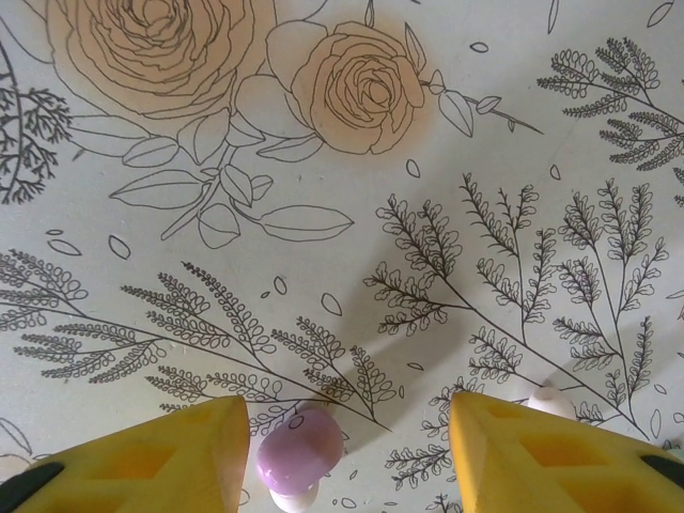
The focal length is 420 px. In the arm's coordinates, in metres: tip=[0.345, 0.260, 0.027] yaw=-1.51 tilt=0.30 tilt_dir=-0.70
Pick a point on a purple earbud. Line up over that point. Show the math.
Purple earbud: pixel (299, 457)
Going straight down, the gripper lands at: (338, 384)
Offset right in the image ≈ -0.012 m
Offset up in the image ≈ -0.012 m
Image right, in the arm's axes = (cos(yaw), sin(yaw)) = (cos(-1.51), sin(-1.51)) = (0.061, -0.998)
Image up, in the arm's axes = (-sin(yaw), cos(yaw)) = (0.998, 0.061)
Move = offset right × image right + offset up × image up = -0.012 × (0.061, -0.998) + (-0.012) × (0.998, 0.061) = (-0.013, 0.011) m
Goal = tip + move = (0.345, 0.260) + (-0.013, 0.011) = (0.332, 0.271) m
Distance to move = √((-0.013)² + 0.011²) = 0.017 m
Already lined up (within 0.02 m)? 0.017 < 0.02, so yes
